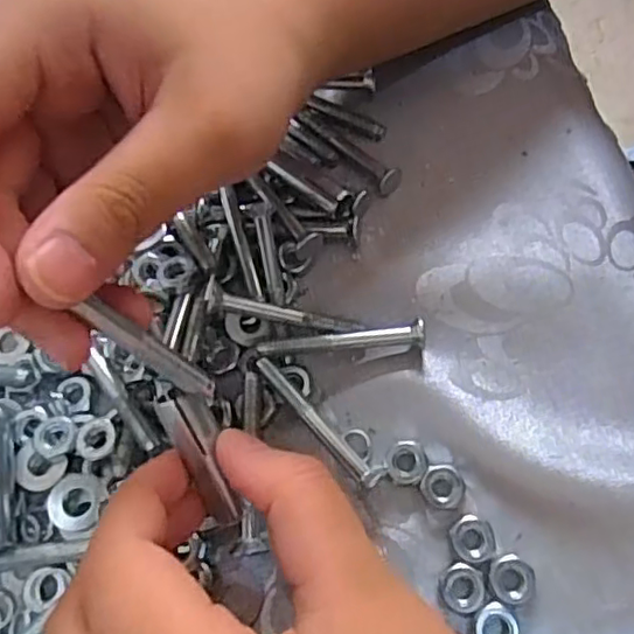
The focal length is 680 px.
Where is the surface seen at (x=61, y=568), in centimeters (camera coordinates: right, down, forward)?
(-7.6, 7.5, 22.0)

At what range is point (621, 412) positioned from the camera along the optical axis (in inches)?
8.55

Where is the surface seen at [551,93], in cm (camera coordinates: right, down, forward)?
(9.8, -9.3, 26.5)

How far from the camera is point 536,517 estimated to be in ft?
0.689

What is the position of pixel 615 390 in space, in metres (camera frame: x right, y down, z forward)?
(0.100, 0.024, 0.220)

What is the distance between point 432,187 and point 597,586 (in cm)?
14.6

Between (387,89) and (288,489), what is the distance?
0.176m

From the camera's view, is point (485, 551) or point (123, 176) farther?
point (485, 551)

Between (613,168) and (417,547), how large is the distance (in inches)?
6.21

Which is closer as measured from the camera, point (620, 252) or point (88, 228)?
point (88, 228)

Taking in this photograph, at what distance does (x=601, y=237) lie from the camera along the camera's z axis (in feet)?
0.781

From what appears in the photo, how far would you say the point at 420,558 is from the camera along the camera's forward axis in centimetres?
21.3

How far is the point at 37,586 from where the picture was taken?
22.1cm

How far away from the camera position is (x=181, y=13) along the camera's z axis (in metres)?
0.167

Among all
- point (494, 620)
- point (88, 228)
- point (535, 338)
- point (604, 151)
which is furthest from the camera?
point (604, 151)

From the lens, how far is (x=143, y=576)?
0.145 m

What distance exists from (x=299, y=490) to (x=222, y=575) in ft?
0.220

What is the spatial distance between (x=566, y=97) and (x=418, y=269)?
0.102 meters

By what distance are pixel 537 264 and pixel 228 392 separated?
0.118m

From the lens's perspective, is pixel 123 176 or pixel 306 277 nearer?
pixel 123 176

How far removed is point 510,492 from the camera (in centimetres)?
21.4

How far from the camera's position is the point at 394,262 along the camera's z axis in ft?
0.807

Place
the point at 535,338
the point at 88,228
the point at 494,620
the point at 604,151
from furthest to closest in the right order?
the point at 604,151 > the point at 535,338 > the point at 494,620 > the point at 88,228
